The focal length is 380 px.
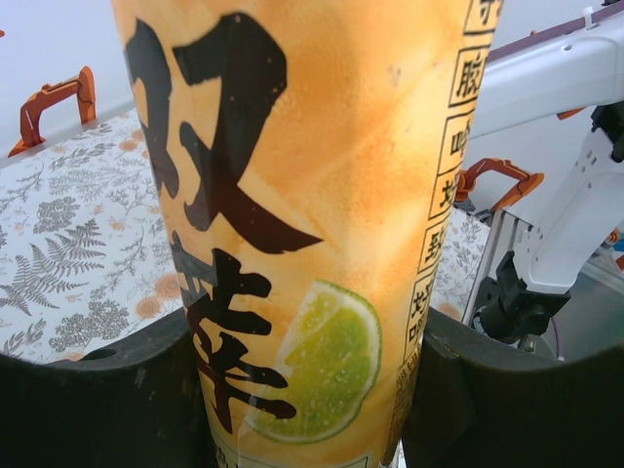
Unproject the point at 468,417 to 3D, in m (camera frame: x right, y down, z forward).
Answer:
(0.027, 0.031, 0.064)

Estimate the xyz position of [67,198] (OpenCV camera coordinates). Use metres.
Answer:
(-0.358, -0.054, 0.564)

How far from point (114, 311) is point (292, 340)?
0.478 m

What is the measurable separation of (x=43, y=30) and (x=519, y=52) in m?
0.641

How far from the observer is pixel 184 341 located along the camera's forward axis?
81 millimetres

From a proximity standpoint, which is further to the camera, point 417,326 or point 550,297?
point 550,297

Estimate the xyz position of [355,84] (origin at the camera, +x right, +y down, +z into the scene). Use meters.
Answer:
(0.006, -0.018, 0.045)

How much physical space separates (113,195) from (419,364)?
605 millimetres

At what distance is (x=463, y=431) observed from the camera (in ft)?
0.216

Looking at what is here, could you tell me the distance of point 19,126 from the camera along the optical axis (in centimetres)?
60.5

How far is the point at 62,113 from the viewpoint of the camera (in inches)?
25.95

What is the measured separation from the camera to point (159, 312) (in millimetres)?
482

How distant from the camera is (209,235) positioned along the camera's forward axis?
58 millimetres

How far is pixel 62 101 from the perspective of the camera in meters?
0.649

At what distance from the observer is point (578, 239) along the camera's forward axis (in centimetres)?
39.2

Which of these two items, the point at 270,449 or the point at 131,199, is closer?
the point at 270,449

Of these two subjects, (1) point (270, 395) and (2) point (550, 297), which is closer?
(1) point (270, 395)

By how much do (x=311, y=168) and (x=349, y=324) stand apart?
26 mm

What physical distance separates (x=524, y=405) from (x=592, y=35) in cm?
32.0

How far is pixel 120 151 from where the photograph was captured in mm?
652

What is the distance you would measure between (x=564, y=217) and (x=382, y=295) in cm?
41.4

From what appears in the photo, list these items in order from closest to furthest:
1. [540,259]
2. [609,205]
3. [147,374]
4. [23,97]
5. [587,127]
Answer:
[147,374], [609,205], [540,259], [23,97], [587,127]

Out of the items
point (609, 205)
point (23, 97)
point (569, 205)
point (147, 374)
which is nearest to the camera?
point (147, 374)
